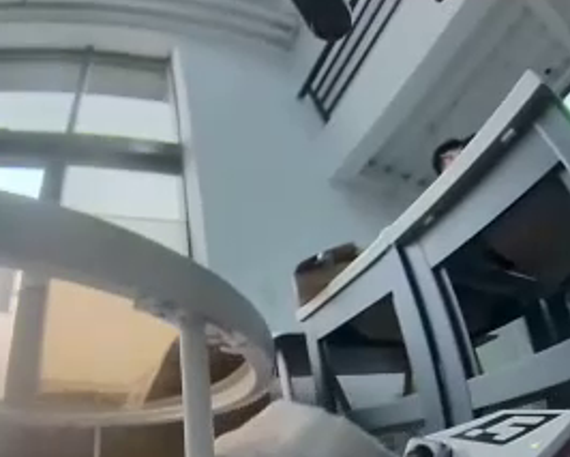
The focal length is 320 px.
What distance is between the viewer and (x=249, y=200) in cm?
236.2

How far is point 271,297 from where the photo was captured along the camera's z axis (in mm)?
1931

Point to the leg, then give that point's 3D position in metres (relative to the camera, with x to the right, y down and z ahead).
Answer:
(193, 395), at (-0.035, 0.070, 0.122)

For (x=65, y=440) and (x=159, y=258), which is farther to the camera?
(x=65, y=440)

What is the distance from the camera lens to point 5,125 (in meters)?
2.20

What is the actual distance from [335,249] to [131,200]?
1.85m

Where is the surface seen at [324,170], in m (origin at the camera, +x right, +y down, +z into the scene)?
(0.337, -0.486, 3.021)

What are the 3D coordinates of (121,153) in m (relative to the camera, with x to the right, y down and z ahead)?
(-1.258, -0.682, 2.510)

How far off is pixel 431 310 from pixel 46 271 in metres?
0.68

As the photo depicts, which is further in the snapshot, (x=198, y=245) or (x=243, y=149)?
(x=243, y=149)

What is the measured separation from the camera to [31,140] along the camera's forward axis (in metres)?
2.10

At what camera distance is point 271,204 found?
95.68 inches

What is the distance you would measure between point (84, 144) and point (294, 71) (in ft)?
9.11

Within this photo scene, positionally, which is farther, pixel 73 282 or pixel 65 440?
pixel 65 440

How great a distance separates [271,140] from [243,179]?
25.44 inches

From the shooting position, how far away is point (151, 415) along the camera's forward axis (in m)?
0.44

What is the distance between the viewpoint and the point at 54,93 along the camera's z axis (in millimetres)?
2715

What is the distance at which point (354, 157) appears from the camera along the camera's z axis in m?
2.85
